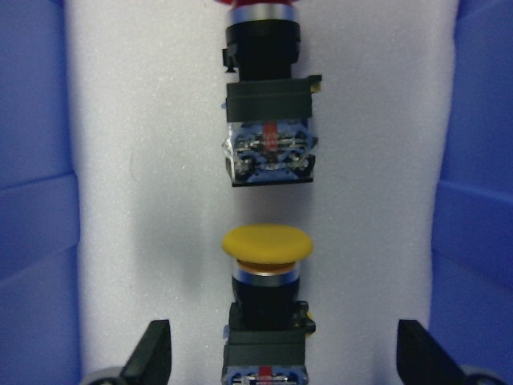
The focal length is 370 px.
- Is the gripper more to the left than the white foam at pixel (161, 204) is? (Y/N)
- N
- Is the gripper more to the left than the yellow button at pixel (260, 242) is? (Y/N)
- N
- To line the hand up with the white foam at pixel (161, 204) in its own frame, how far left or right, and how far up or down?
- 2.3 in to the left, then 2.0 in up
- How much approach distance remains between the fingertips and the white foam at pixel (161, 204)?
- 0.8 in
